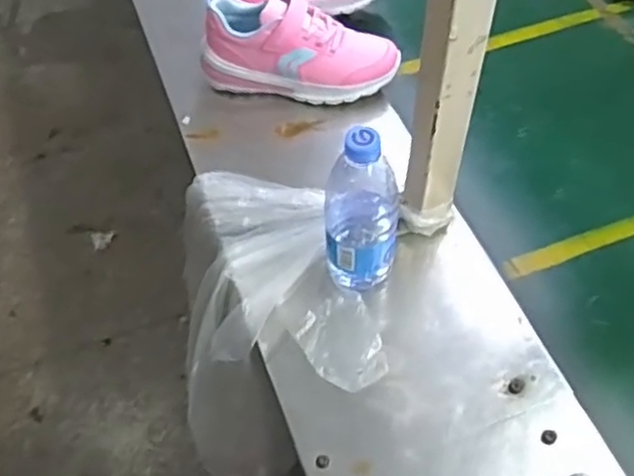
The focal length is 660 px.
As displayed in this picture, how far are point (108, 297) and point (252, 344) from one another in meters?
1.04

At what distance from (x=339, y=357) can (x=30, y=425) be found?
1.04 metres

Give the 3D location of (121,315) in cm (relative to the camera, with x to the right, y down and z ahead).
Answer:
(-46.6, 18.5, 156.9)

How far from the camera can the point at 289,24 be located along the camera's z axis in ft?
2.72

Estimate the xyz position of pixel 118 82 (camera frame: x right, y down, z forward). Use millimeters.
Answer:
(-619, -483, 2087)

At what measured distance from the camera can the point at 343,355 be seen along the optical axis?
673mm

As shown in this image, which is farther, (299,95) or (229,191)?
(299,95)

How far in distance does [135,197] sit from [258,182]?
1094mm

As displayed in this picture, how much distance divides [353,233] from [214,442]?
32.0cm

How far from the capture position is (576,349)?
733mm

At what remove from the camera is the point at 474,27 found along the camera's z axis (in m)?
0.55

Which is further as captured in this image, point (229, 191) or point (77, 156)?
point (77, 156)

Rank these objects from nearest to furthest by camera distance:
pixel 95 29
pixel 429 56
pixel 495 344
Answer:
pixel 429 56, pixel 495 344, pixel 95 29

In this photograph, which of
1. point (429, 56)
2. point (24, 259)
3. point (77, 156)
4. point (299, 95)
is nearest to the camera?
point (429, 56)

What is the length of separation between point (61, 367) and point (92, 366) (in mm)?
72

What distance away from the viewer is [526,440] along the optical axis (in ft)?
2.06

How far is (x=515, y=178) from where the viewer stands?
2.856 ft

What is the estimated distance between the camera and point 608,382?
2.287 feet

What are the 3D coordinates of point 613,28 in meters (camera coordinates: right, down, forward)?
(0.448, -0.315, 1.017)

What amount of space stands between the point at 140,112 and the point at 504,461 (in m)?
1.66

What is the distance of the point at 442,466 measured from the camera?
609 mm

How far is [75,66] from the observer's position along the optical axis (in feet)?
7.08

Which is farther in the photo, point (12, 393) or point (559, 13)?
point (12, 393)
